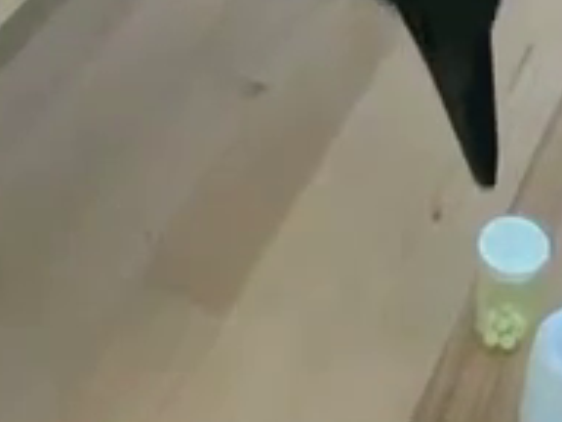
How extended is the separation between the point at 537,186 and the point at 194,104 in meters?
0.176

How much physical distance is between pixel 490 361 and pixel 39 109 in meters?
0.262

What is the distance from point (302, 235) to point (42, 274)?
0.382 feet

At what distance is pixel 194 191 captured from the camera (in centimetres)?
46.3

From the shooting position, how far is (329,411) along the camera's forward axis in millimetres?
381

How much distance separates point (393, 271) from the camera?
420 millimetres

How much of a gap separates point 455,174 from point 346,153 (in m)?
0.054

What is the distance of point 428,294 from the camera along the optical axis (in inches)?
16.19

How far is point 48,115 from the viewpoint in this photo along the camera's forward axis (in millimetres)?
503

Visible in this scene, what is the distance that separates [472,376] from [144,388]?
13.6 cm

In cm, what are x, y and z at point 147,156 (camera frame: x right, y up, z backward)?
(-6.2, 2.4, -47.9)

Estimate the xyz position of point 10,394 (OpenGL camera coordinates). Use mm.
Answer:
(-110, -76, -404)

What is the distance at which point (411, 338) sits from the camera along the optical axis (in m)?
0.398

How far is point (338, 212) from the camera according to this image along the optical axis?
0.445m

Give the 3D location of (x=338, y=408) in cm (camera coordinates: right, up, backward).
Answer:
(2.3, -8.0, -38.1)

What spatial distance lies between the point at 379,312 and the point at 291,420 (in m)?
0.062

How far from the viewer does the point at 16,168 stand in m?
0.484

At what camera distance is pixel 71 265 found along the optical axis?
443 millimetres
